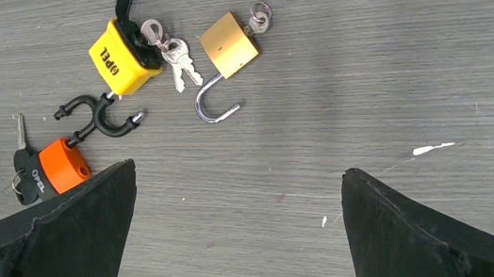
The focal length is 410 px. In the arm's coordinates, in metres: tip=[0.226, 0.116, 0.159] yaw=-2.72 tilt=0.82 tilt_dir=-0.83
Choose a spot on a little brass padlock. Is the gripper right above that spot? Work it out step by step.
Little brass padlock: at (230, 49)
Going straight down, the gripper lands at: (305, 129)
Error right in the image ~ -0.052 m
Error up in the image ~ 0.056 m
Image right, in the arm's axes = (cos(yaw), sin(yaw)) = (cos(-2.72), sin(-2.72)) = (-0.912, -0.409)
Image up, in the arm's axes = (-sin(yaw), cos(yaw)) = (0.409, -0.912)
Move = error right * image right + error up * image up = -0.052 * (-0.912, -0.409) + 0.056 * (0.409, -0.912) = (0.070, -0.030) m
New position = tip + move = (0.226, 0.116) + (0.070, -0.030) = (0.296, 0.086) m
Distance to move = sqrt(0.070**2 + (-0.030)**2) = 0.076 m
Lined up (within 0.02 m)? 0.076 >= 0.02, so no
